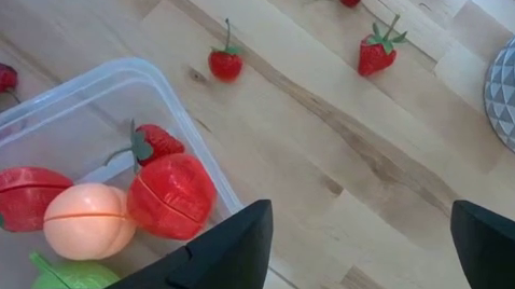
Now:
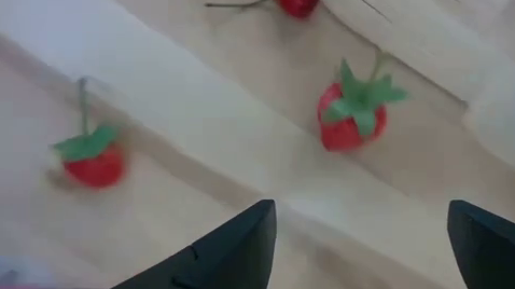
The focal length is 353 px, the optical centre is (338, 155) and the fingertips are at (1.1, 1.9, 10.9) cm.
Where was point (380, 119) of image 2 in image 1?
[394, 54]
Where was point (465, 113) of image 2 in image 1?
[435, 66]
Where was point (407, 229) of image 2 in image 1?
[404, 128]
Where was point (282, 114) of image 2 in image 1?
[335, 53]
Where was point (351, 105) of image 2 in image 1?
[380, 39]
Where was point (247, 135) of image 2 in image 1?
[314, 63]
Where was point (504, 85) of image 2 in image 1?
[456, 54]
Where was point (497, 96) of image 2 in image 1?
[452, 60]
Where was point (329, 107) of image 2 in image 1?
[366, 41]
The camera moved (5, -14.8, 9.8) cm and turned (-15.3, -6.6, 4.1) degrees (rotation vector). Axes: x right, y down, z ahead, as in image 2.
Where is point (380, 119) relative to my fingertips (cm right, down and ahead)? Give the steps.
In image 1: (394, 54)
Lens distortion: small
Without the rotation = (394, 54) rotated by (15.3, 6.6, -4.1) degrees = (435, -70)
Shift in y = -70 - 119 = -189 px
Pixels from centre = -70 - 155 = -225 px
Depth = (focal length * move down - pixels from centre * move ahead) / shift = (353 * (-14.8) - (-225) * 9.8) / (-189) = (-5224.4 - (-2205)) / (-189) = -3019.4 / (-189) = 16.0 cm
Right of the camera = (x - centre x) * depth / focal length = (380 - 338) * 16.0 / 353 = 1.9 cm
Down from the camera = (y - centre y) * depth / focal length = (119 - 155) * 16.0 / 353 = -1.6 cm
Offset = (right, down, depth) - fingertips = (1.9, -1.6, 16.0) - (1.1, 1.9, 10.9) = (0.8, -3.5, 5.1) cm
If I closed now, would that point be between the fingertips? no
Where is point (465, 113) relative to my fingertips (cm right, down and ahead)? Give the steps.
In image 1: (435, 66)
Lens distortion: small
Without the rotation = (435, 66) rotated by (15.3, 6.6, -4.1) degrees = (484, -61)
Shift in y = -61 - 113 = -174 px
Pixels from centre = -61 - 155 = -216 px
Depth = (focal length * move down - pixels from centre * move ahead) / shift = (353 * (-14.8) - (-216) * 9.8) / (-174) = (-5224.4 - (-2116.8)) / (-174) = -3107.6 / (-174) = 17.9 cm
Right of the camera = (x - centre x) * depth / focal length = (465 - 338) * 17.9 / 353 = 6.4 cm
Down from the camera = (y - centre y) * depth / focal length = (113 - 155) * 17.9 / 353 = -2.1 cm
Offset = (right, down, depth) - fingertips = (6.4, -2.1, 17.9) - (1.1, 1.9, 10.9) = (5.3, -4.0, 7.0) cm
If I closed now, would that point be between the fingertips? no
